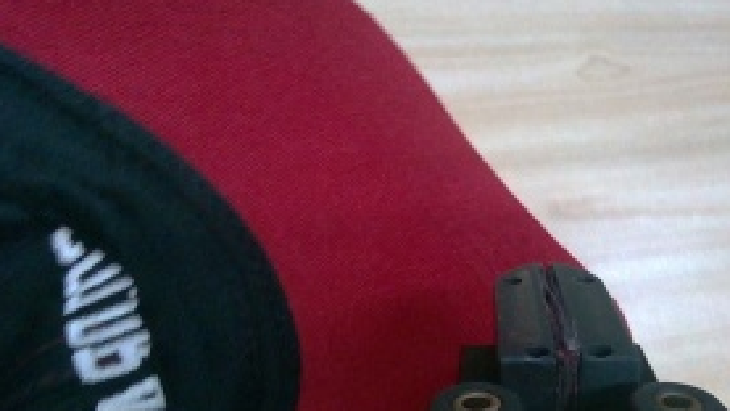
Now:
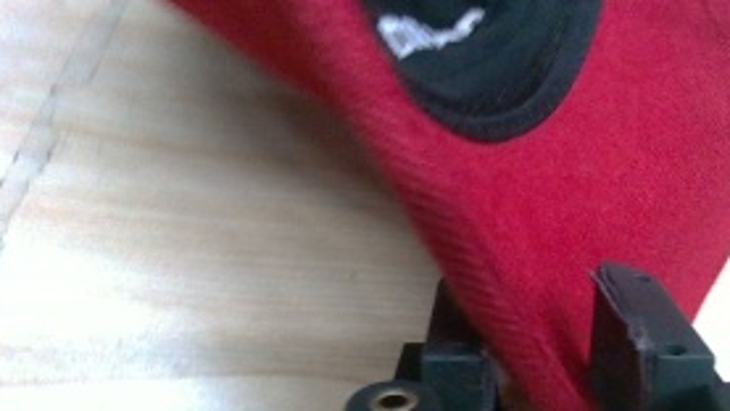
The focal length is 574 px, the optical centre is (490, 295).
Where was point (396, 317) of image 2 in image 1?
out of view
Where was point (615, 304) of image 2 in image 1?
on the gripper
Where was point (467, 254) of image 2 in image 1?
moved
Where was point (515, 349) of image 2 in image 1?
moved
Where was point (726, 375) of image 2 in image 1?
out of view
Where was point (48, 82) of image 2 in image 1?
out of view
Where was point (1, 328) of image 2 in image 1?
out of view
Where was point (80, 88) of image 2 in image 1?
out of view
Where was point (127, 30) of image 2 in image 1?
out of view
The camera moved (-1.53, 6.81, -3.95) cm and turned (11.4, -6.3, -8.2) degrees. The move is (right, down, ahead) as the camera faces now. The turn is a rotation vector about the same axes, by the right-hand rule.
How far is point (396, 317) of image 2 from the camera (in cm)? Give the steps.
Match in image 1: out of view, so can't triangulate
Depth ≈ 15.2 cm
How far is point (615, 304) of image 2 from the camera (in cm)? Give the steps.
Match in image 1: it moves with the camera, so can't triangulate
Depth ≈ 9.2 cm
